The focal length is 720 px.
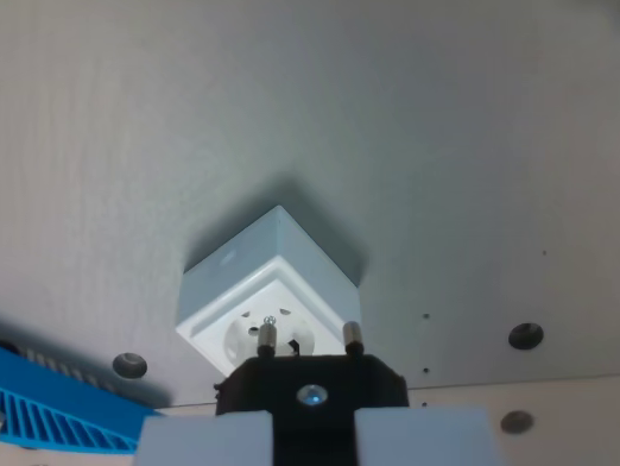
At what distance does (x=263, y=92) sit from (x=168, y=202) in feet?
0.226

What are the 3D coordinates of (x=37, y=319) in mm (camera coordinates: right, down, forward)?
(-136, 43, 370)

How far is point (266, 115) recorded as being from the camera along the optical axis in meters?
0.320

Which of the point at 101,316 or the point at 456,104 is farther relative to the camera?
the point at 101,316

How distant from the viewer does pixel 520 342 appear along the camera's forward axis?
385 mm

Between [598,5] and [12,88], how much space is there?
0.244 metres

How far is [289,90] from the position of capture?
31.6 centimetres

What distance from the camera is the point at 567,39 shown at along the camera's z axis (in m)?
0.310

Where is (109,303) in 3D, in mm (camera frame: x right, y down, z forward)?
(-99, 35, 366)

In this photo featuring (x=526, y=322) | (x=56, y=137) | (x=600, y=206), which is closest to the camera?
(x=56, y=137)

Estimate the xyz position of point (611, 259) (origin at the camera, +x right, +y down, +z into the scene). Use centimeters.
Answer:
(14.5, 1.3, 36.3)

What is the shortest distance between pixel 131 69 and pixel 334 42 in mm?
85

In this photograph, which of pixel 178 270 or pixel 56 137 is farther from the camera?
pixel 178 270

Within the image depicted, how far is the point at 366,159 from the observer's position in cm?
33.2

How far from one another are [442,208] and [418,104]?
5.3cm

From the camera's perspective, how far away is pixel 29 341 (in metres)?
0.377

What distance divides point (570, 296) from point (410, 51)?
0.152 meters

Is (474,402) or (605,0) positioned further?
(474,402)

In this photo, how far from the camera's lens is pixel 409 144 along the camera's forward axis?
1.080ft

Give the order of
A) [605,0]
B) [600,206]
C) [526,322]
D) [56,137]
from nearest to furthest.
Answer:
[605,0] → [56,137] → [600,206] → [526,322]

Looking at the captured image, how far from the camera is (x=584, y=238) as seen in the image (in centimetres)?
35.6

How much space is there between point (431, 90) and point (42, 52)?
0.163 m

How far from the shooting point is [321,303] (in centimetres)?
31.5
